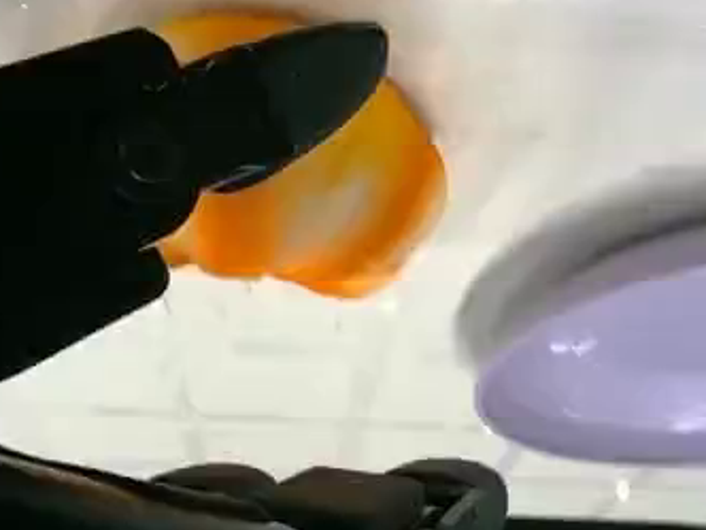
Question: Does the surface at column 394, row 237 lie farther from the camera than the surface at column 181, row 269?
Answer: No

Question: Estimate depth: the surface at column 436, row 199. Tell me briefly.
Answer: 22.2 cm from the camera.

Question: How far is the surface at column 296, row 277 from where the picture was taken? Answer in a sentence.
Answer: The camera is 21.5 cm from the surface at column 296, row 277.

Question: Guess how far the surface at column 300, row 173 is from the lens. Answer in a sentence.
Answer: The camera is 19.6 cm from the surface at column 300, row 173.

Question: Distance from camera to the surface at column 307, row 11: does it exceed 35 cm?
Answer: No

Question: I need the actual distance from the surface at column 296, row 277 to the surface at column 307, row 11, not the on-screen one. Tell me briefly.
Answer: ~6.4 cm

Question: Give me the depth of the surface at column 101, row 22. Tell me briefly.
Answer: Roughly 20.1 cm.

